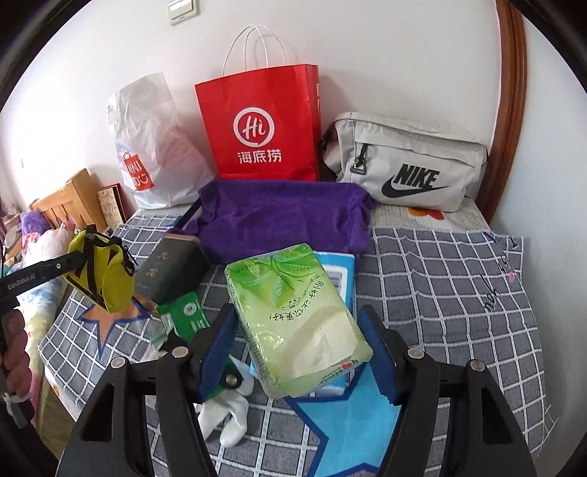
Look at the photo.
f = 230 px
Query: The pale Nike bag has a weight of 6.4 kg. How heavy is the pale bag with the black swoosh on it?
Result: The pale Nike bag weighs 6.4 kg.
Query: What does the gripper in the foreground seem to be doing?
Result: It seems to be picking up or holding a green and white plastic package above the bed.
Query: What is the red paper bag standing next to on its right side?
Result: The red paper bag is standing next to a pale Nike bag.
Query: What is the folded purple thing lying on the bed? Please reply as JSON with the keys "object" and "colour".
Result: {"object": "folded cloth", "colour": "purple"}
Query: distance camera the checked cloth at [459, 279]
Result: 0.290 metres
